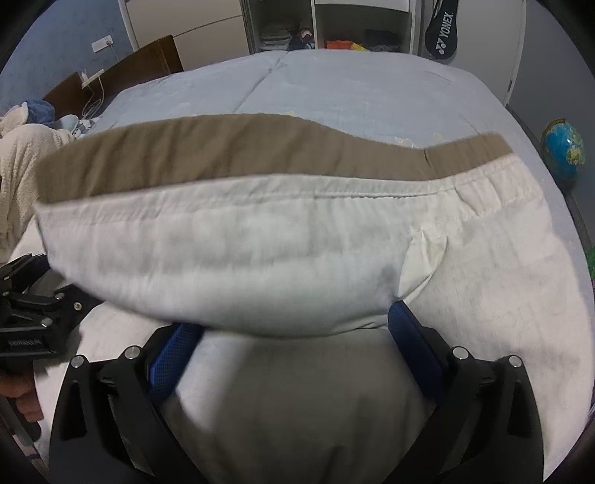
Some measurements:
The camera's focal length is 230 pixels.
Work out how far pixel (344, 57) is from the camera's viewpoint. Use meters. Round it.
Pixel (344, 57) sits about 0.45 m away.
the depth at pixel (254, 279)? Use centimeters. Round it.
It's about 10 cm away.
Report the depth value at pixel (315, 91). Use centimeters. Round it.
34 cm, roughly.
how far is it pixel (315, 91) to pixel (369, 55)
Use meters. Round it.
The distance is about 0.32 m.
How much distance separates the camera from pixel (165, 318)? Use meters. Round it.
It's about 0.10 m away.
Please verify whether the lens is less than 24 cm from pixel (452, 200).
Yep.
